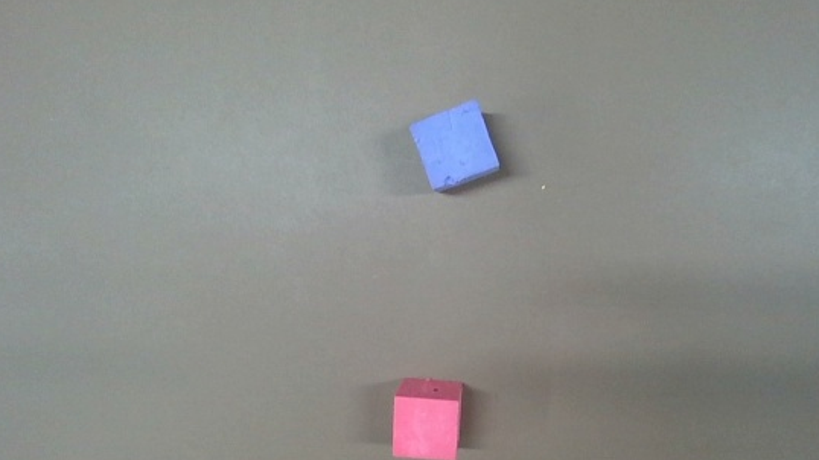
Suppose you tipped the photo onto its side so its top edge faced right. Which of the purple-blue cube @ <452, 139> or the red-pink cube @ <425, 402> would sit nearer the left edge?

The red-pink cube

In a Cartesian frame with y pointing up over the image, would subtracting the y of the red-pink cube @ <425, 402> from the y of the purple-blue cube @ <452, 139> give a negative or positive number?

Positive

